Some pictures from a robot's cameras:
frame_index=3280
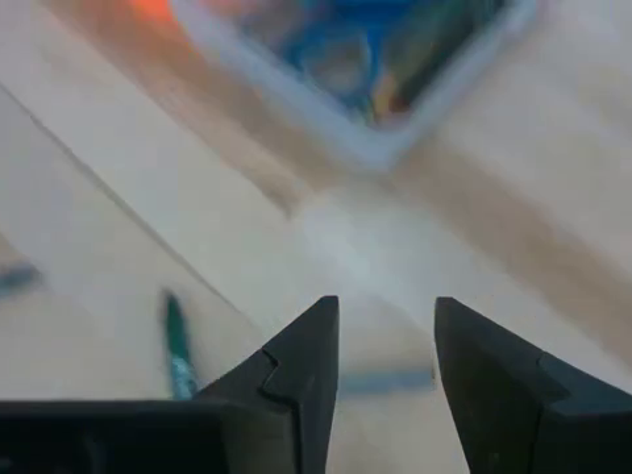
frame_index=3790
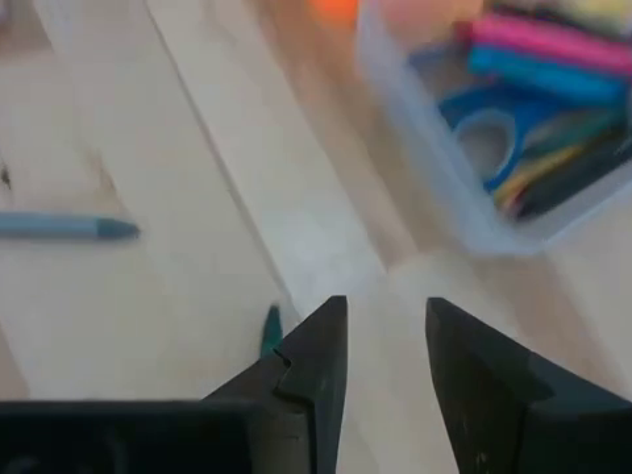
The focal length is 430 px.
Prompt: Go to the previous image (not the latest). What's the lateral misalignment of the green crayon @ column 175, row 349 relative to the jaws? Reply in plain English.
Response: It's 7.8 centimeters to the left.

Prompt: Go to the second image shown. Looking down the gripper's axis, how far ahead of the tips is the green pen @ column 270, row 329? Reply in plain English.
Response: That'd be 5.1 centimeters.

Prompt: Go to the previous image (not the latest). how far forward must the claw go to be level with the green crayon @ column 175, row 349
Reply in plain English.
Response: Roughly 4.5 centimeters.

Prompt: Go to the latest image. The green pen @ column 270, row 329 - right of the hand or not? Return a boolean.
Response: False

